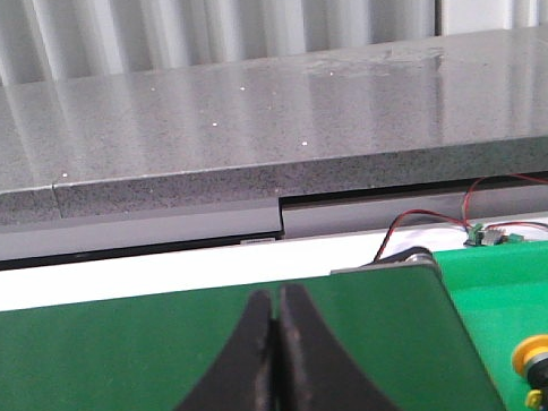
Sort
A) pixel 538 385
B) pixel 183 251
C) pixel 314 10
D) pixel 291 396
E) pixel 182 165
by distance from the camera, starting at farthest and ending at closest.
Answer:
pixel 314 10 → pixel 183 251 → pixel 182 165 → pixel 538 385 → pixel 291 396

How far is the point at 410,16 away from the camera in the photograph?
100.8 cm

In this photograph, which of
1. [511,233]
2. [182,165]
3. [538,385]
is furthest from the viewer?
[182,165]

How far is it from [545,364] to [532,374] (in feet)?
0.034

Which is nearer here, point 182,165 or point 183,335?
point 183,335

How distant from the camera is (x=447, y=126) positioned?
598 millimetres

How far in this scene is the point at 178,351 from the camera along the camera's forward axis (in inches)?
14.04

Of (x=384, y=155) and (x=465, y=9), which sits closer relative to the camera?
(x=384, y=155)

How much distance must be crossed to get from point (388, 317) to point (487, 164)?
262 millimetres

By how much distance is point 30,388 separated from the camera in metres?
0.342

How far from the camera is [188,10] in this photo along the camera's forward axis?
98.5 centimetres

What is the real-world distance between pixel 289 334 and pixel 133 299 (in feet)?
1.119

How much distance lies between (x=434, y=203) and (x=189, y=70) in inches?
23.28

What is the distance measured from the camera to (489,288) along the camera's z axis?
0.482 meters

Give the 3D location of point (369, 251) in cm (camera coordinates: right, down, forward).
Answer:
(9.7, 4.7, 56.6)

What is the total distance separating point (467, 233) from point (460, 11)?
605 mm

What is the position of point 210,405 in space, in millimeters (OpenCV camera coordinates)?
(-8, 26, 73)

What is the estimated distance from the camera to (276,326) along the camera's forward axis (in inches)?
3.75

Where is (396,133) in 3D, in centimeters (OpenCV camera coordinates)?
(13.1, -7.8, 59.4)

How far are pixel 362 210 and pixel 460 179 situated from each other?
0.341 feet

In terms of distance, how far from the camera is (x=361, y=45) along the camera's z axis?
3.322 ft

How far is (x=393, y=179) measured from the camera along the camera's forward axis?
563mm

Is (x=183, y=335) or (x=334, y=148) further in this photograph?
(x=334, y=148)
